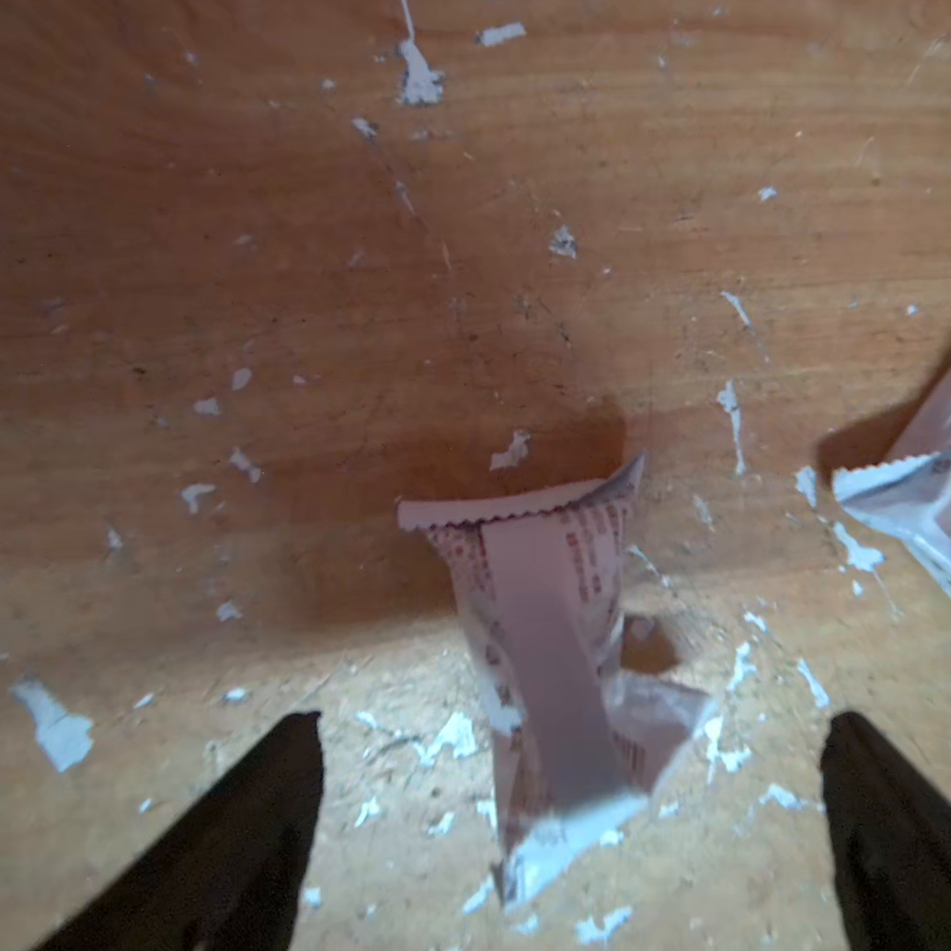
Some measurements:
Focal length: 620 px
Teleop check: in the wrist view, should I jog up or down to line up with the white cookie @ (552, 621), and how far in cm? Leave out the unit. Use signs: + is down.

-0.4

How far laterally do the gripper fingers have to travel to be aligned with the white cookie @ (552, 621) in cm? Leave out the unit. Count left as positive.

0.2

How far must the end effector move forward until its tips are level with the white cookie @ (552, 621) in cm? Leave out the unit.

1.9

